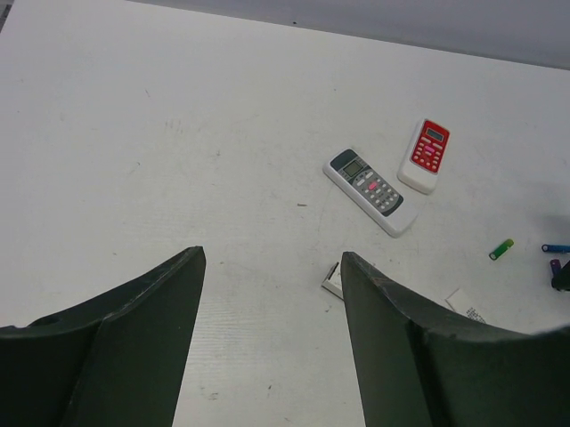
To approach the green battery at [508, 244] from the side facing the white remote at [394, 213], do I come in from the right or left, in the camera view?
left
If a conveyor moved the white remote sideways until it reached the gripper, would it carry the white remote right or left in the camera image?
left
